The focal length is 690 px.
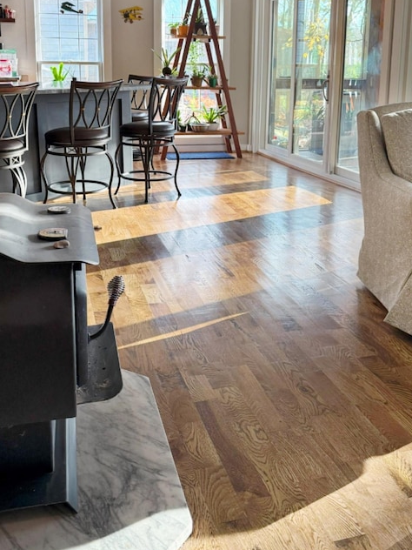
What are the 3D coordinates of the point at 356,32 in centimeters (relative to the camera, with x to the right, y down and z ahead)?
(142, -228, 650)

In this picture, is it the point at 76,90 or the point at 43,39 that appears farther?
the point at 43,39

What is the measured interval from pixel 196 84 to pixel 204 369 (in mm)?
6255

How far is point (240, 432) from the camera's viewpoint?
2.23m

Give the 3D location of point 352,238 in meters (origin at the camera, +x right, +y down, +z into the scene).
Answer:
(1.00, -0.25, 4.70)

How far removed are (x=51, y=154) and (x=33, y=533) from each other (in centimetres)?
424

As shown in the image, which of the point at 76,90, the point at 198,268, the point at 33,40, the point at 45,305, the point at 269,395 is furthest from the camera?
the point at 33,40

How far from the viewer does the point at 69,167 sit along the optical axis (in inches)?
235

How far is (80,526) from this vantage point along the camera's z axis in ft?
5.63

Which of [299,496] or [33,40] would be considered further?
[33,40]

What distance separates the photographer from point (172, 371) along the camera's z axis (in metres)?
2.68

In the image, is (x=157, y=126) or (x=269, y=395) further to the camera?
(x=157, y=126)

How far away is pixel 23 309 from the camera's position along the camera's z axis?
155 centimetres

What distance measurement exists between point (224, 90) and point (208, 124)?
17.3 inches

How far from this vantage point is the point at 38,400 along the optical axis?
1625 millimetres

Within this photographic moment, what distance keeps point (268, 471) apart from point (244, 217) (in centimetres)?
351

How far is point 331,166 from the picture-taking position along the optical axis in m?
7.06

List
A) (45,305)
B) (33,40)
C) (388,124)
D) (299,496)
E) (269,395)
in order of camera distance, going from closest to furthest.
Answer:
(45,305), (299,496), (269,395), (388,124), (33,40)

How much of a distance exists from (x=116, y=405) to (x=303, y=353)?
90 centimetres

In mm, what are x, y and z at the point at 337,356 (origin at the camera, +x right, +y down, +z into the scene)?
(544, 336, 2823)

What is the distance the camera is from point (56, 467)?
5.97 ft

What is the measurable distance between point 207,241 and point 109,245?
25.9 inches

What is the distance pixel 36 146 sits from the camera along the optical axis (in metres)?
5.71
